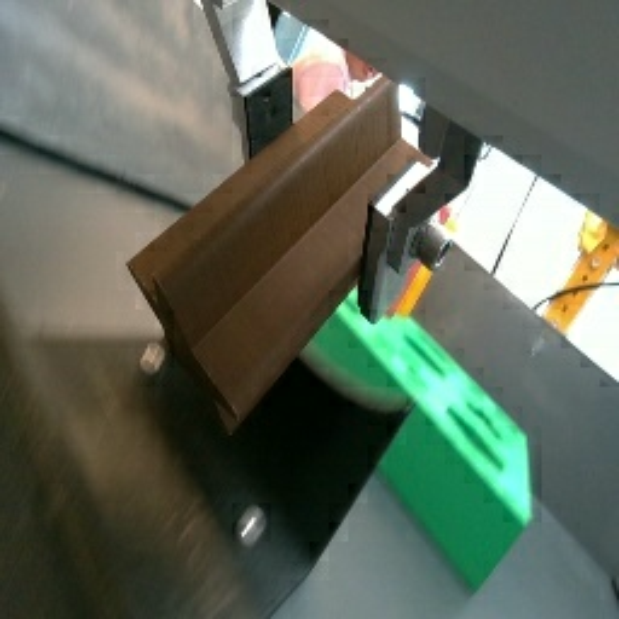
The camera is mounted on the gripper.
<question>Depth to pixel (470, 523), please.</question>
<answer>That's 9.3 inches.</answer>
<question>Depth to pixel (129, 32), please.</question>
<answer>That's 14.0 inches.</answer>
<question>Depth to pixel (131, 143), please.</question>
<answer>That's 13.5 inches.</answer>
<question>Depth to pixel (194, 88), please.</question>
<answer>That's 16.8 inches.</answer>
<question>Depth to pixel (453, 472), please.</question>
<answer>That's 9.5 inches.</answer>
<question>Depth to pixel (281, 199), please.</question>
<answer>That's 4.3 inches.</answer>
